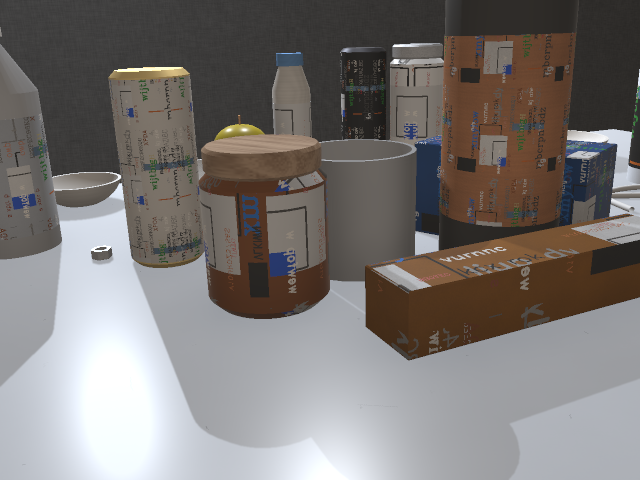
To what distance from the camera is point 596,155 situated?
1.409ft

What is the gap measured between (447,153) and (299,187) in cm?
10.9

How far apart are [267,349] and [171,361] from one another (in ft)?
0.159

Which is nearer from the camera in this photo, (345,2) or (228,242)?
(228,242)

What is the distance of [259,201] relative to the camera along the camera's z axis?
13.41 inches

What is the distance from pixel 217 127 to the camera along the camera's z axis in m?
3.336

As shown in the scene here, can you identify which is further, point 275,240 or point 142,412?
point 275,240

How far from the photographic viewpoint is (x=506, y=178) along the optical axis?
1.244 ft

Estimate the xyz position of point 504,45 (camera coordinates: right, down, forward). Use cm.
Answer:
(10.2, -10.8, 35.7)

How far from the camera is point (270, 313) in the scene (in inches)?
14.21

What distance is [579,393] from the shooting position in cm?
28.5

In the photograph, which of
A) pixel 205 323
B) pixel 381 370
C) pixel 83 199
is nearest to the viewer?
pixel 381 370

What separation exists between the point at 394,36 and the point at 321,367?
3540mm

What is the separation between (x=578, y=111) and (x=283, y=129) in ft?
13.439

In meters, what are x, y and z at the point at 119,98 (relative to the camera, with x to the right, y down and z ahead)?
(-0.130, -0.092, 0.418)

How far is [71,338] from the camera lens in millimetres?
352

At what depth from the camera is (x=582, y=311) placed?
1.188 feet
